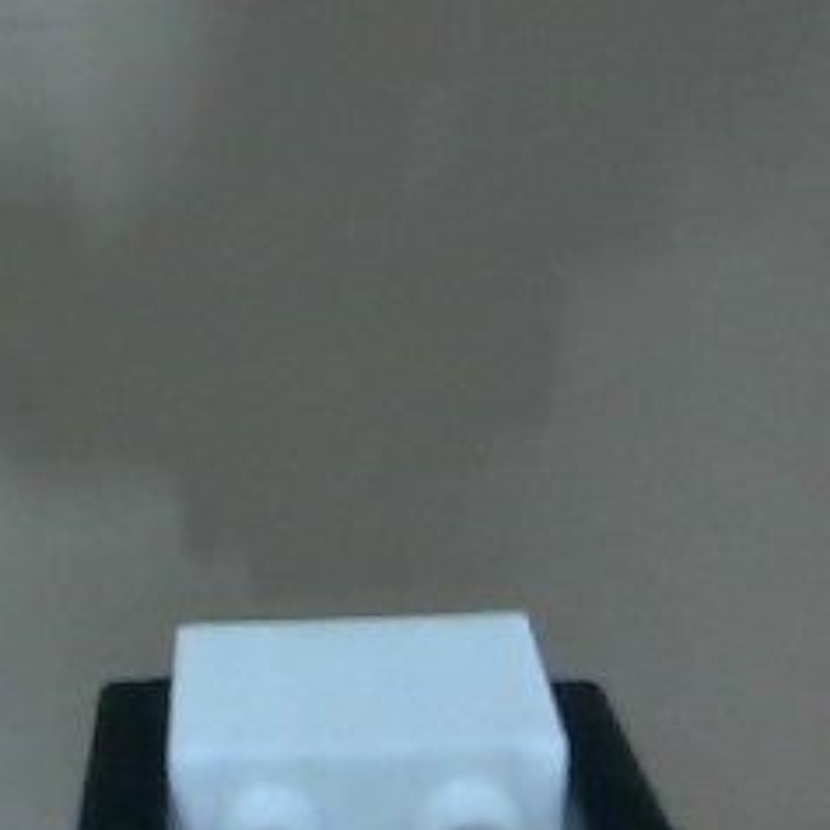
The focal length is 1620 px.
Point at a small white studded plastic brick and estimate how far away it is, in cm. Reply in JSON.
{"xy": [365, 768], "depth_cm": 13.3}
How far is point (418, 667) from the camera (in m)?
0.144
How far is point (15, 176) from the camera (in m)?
0.192
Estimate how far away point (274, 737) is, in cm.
13.5
